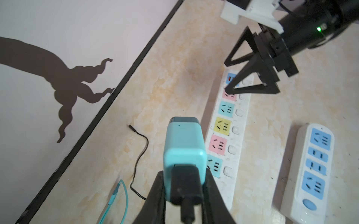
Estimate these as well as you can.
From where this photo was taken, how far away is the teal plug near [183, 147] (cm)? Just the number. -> 7
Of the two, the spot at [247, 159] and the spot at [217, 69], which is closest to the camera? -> spot at [247, 159]
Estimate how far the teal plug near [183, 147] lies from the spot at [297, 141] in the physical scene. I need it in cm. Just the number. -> 34
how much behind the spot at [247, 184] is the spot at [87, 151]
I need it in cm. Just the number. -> 6
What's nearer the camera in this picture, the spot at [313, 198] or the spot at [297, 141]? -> spot at [313, 198]
